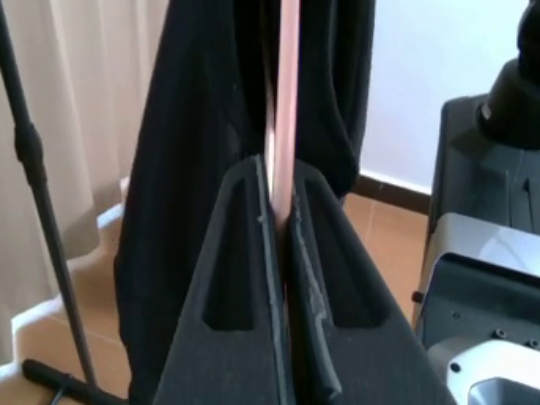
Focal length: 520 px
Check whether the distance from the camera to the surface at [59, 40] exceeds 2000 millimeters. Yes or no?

no

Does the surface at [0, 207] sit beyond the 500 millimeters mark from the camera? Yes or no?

yes

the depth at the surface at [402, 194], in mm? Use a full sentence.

The distance from the camera to the surface at [402, 194] comes out to 1647 millimeters.

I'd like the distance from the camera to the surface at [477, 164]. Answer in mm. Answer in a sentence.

The estimated depth of the surface at [477, 164] from the camera is 536 millimeters.

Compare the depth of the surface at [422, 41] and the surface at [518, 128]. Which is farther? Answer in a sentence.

Out of the surface at [422, 41] and the surface at [518, 128], the one further from the camera is the surface at [422, 41].

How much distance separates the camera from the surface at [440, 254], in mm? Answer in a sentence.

From where the picture was taken, the surface at [440, 254] is about 450 millimeters away.

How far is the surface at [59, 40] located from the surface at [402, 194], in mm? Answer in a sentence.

The estimated distance from the surface at [402, 194] to the surface at [59, 40] is 1119 millimeters.

